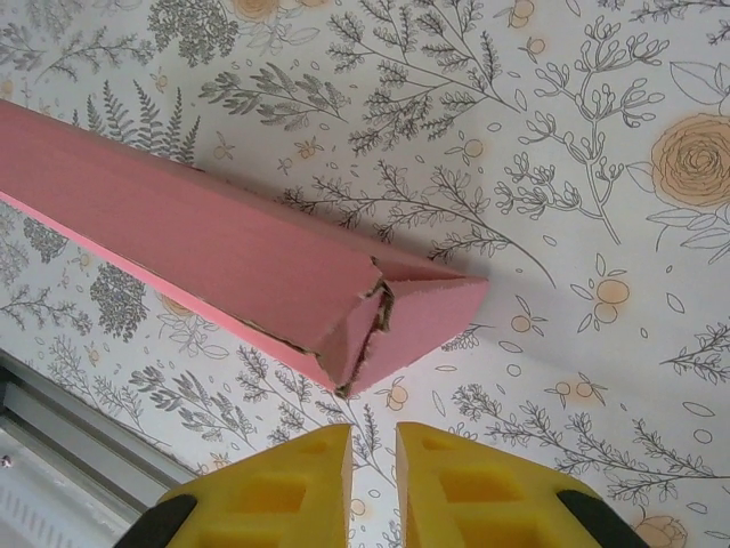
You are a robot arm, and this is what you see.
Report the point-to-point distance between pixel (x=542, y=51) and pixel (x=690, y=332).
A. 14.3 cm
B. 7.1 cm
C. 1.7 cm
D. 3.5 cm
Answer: A. 14.3 cm
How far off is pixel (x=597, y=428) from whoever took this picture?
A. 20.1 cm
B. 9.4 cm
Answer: A. 20.1 cm
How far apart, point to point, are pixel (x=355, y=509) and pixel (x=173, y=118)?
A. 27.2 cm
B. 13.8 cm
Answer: A. 27.2 cm
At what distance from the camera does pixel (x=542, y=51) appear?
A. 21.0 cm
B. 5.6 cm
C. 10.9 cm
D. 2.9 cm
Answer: A. 21.0 cm
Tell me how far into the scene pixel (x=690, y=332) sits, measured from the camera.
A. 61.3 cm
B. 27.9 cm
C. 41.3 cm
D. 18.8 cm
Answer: D. 18.8 cm
